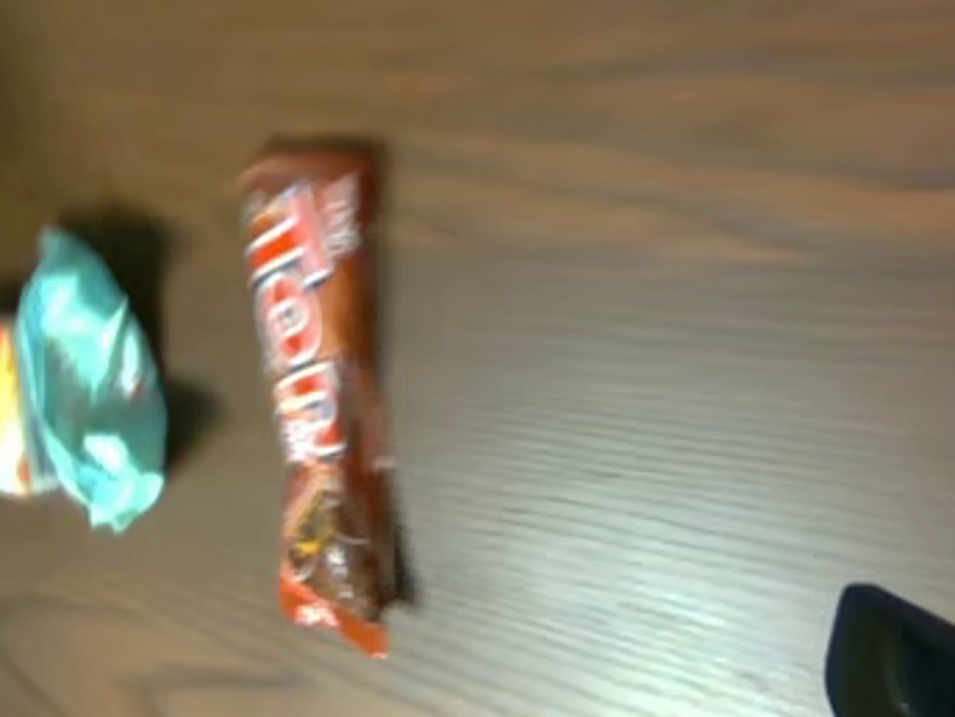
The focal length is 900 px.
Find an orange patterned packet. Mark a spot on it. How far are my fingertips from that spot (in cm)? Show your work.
Where the fingertips would meet: at (358, 685), depth ≈ 9.5 cm
Orange patterned packet: at (309, 187), depth ≈ 29.8 cm
Ahead = object depth - fingertip depth = 29.8 - 9.5 = 20.3 cm
Right of the fingertips ≈ -1.7 cm
Down from the fingertips ≈ -9.0 cm
Distance = √(ahead² + right² + down²) = √(20.3² + (-1.7)² + (-9.0)²) = 22.3 cm
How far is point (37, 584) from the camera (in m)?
0.446
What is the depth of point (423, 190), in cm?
30.0
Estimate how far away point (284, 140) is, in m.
0.324
